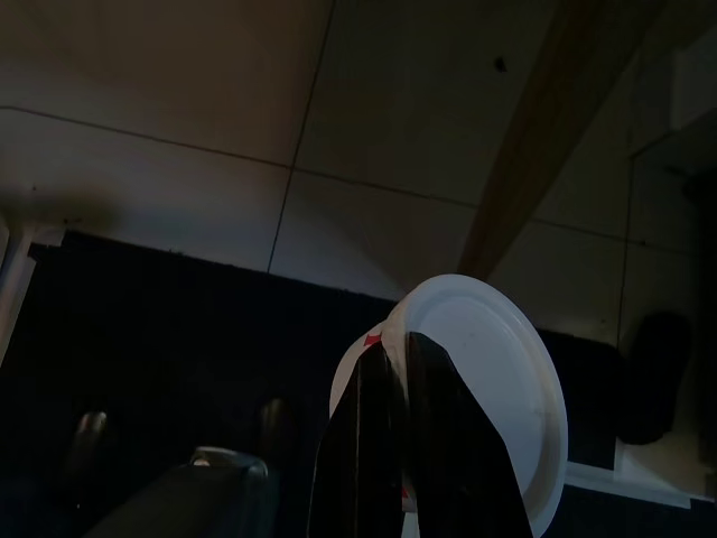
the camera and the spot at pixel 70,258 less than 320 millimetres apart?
no
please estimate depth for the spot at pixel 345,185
759 millimetres
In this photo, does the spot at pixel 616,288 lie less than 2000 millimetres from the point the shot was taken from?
yes
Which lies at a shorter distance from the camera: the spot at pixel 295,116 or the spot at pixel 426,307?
the spot at pixel 426,307
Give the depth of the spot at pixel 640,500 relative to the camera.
684 millimetres
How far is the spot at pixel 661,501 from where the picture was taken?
687 millimetres
